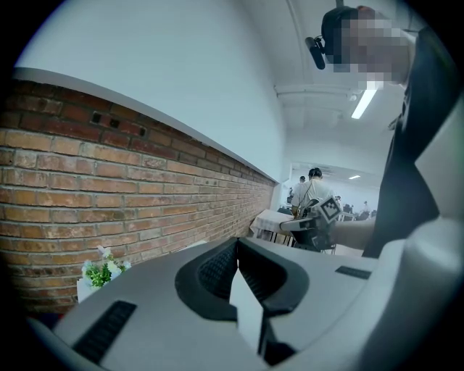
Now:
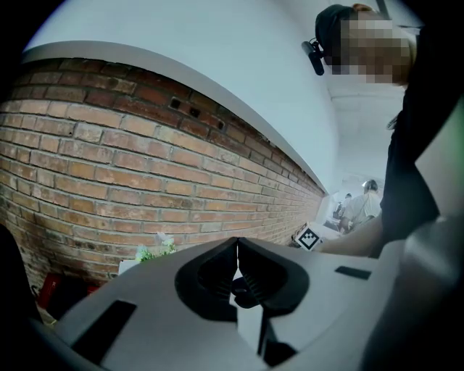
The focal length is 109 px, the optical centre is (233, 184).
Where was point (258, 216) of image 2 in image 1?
[201, 215]
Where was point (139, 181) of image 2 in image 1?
[73, 200]
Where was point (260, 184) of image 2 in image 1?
[196, 184]
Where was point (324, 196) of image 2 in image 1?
[275, 185]
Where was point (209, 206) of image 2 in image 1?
[143, 214]
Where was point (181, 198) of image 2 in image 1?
[112, 211]
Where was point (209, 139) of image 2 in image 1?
[131, 148]
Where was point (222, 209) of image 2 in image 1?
[158, 215]
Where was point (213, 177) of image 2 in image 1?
[140, 185]
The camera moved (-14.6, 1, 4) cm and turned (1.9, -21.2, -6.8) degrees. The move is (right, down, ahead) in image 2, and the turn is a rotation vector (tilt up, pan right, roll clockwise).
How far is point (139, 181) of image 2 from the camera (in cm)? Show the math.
Match in image 1: (73, 200)
Lens distortion: too large to triangulate
Depth by eye ≈ 30.1 cm
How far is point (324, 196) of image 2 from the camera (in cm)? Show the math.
Match in image 1: (275, 185)
Lens distortion: too large to triangulate
Depth by eye ≈ 229.4 cm
